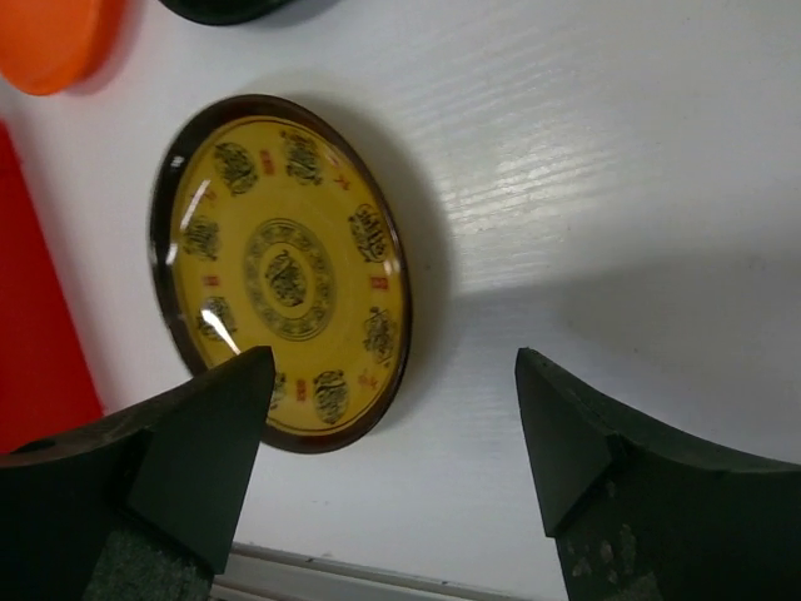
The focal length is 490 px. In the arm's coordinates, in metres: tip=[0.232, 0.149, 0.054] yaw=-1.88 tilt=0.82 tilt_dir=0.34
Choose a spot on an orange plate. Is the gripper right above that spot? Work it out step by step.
Orange plate: at (54, 40)
Spot straight below the gripper: (454, 327)
Gap right in the picture ≈ -0.229 m
Gap up in the picture ≈ 0.122 m
Picture right, in the arm's axes = (cos(yaw), sin(yaw)) = (cos(-1.88), sin(-1.88)) = (-0.304, -0.953)
Picture up, in the arm's axes = (-sin(yaw), cos(yaw)) = (0.953, -0.304)
Move = gap right × picture right + gap up × picture up = -0.229 × (-0.304, -0.953) + 0.122 × (0.953, -0.304) = (0.186, 0.181) m
New position = tip + move = (0.232, 0.149) + (0.186, 0.181) = (0.418, 0.330) m
Distance to move = √(0.186² + 0.181²) = 0.260 m
Lined up (within 0.02 m)? 0.260 ≥ 0.02, so no
